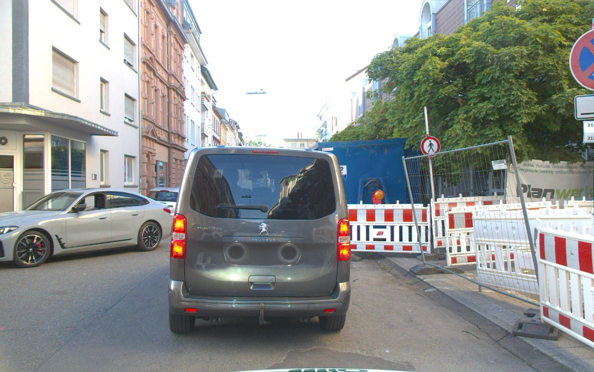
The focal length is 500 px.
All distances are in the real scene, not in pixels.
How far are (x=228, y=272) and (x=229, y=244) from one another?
0.25 metres

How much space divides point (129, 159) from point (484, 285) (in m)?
21.8

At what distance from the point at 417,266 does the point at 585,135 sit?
5.69 metres

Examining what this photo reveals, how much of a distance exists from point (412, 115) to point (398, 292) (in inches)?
215

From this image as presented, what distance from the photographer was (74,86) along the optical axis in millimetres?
17946

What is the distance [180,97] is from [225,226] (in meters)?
33.7

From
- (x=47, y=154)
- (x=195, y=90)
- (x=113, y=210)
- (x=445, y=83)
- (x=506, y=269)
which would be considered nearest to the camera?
(x=506, y=269)

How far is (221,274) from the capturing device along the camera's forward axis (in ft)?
15.4

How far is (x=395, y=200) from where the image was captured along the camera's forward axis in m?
12.5

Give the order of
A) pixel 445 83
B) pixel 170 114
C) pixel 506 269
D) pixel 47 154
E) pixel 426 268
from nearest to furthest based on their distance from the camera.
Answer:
pixel 506 269 < pixel 426 268 < pixel 445 83 < pixel 47 154 < pixel 170 114

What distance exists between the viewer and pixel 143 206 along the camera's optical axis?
11.8 metres

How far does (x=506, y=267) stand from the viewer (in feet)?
21.8

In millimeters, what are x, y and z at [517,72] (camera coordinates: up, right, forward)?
(1972, 4040, 9363)

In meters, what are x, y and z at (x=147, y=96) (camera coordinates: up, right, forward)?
(4.42, -8.35, 26.94)

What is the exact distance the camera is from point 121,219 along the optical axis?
11109 mm

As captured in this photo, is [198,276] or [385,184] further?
[385,184]

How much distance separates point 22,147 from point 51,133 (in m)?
0.93

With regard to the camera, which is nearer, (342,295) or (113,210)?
(342,295)

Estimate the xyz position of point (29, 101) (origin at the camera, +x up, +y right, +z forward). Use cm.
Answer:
(222, -778, 1428)

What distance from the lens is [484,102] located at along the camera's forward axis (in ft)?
32.7

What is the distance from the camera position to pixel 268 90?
108 ft

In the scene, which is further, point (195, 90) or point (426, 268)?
point (195, 90)

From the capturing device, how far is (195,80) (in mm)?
46336
